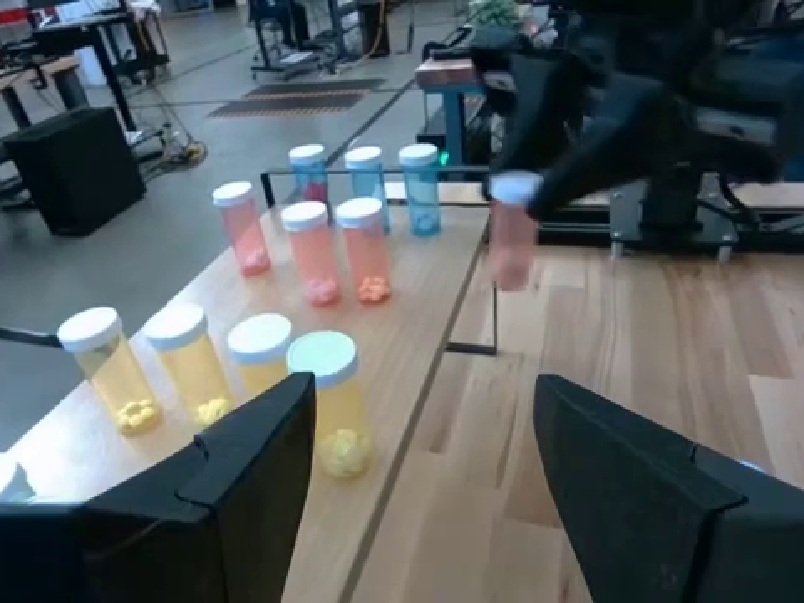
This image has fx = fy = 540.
- Approach-axis distance from fingertips to the white cap located at 324,354, please.
a) 78.6 centimeters
b) 18.4 centimeters
c) 8.9 centimeters
d) 38.0 centimeters
- c
- How far left or right of the fingertips is the white cap located at 324,354?
a) 3.3 centimeters right
b) 3.3 centimeters left
- b
- How much approach distance remains between the fingertips and the pink medicine bottle located at 305,215?
a) 21.9 centimeters
b) 36.1 centimeters
c) 13.3 centimeters
- a
- what's the side-to-side gap from the fingers to the pink medicine bottle located at 305,215
a) 5.7 centimeters right
b) 5.7 centimeters left
- b
